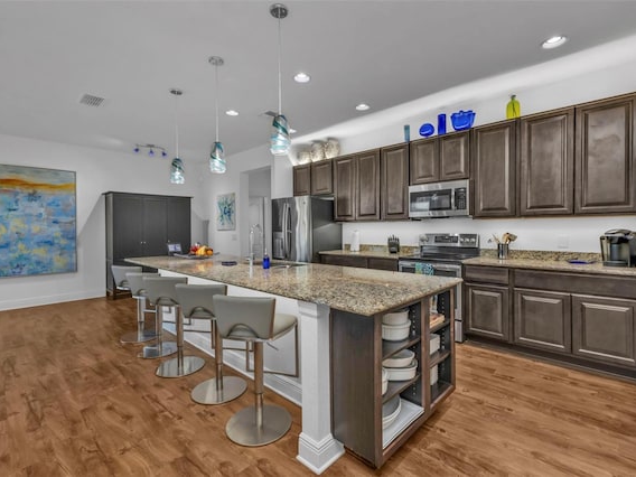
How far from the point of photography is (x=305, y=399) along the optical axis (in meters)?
1.72

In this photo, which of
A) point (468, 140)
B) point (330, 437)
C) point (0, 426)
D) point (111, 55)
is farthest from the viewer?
point (468, 140)

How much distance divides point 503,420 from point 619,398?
102 centimetres

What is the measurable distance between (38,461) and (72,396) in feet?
2.42

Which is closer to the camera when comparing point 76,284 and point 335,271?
point 335,271

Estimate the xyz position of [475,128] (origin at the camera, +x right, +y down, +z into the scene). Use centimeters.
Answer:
(171, -120, 355)

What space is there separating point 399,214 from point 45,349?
167 inches

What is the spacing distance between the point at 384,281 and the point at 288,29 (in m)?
1.97

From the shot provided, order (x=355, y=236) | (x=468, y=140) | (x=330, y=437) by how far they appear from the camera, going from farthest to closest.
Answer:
(x=355, y=236) → (x=468, y=140) → (x=330, y=437)

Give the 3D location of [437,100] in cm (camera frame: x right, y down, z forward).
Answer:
(144, -167, 394)

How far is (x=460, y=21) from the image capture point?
7.77 feet

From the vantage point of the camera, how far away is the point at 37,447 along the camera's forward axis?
1.88m

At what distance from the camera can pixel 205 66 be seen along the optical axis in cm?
299

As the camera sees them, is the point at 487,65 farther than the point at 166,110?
No

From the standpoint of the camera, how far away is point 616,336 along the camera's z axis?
2558mm

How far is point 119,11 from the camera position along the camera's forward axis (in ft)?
7.35

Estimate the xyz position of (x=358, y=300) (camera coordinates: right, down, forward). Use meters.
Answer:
(0.19, 0.29, 1.54)

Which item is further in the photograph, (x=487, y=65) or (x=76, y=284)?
(x=76, y=284)

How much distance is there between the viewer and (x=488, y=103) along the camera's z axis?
380 centimetres

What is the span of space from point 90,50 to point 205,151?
3.58 m

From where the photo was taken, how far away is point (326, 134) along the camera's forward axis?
5.29 m

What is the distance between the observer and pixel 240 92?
11.7ft

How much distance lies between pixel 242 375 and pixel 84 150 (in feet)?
17.9
